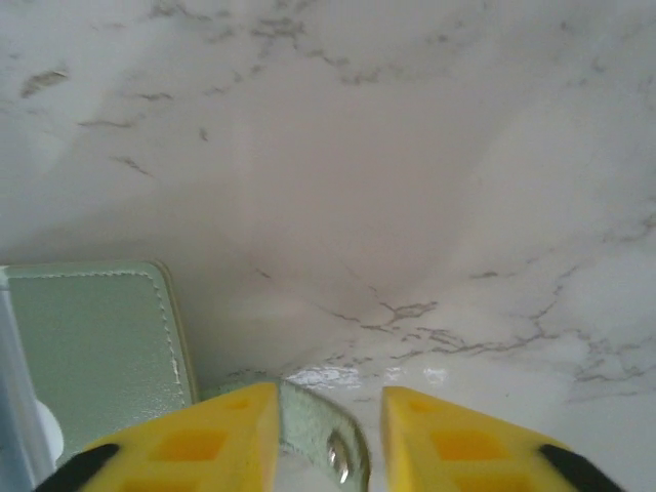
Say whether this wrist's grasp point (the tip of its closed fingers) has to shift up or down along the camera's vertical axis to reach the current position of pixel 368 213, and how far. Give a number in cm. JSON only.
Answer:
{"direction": "up", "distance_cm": 4.7}

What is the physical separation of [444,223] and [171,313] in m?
0.086

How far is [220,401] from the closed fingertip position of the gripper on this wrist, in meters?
0.026

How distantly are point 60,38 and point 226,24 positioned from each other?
4.7cm

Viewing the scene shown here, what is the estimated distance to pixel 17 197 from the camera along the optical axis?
0.123m

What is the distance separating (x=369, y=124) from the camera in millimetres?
119

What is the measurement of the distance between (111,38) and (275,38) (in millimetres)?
47

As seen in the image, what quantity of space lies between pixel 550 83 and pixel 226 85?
0.094 m

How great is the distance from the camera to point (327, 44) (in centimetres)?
11.4

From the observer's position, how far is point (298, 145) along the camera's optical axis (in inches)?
4.72

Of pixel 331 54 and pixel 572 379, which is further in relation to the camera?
pixel 572 379

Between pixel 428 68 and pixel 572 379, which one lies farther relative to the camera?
pixel 572 379

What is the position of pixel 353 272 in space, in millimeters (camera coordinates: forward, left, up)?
(128, -8, -7)

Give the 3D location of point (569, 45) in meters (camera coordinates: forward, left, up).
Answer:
(0.114, -0.069, 0.058)

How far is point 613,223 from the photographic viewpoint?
4.91 inches

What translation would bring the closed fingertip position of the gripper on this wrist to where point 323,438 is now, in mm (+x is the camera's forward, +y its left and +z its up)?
(43, 2, -28)

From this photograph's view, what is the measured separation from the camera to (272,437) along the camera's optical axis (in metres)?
0.085

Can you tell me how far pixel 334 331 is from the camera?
0.132 metres

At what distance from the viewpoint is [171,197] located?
12.3cm

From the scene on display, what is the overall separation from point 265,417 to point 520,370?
0.316 feet

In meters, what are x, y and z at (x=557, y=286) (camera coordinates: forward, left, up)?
(0.129, -0.074, -0.012)

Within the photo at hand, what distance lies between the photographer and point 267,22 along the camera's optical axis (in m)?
0.113

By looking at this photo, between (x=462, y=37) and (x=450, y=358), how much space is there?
99 millimetres

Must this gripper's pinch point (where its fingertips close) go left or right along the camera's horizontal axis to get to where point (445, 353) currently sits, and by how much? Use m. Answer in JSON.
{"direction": "right", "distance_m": 0.039}
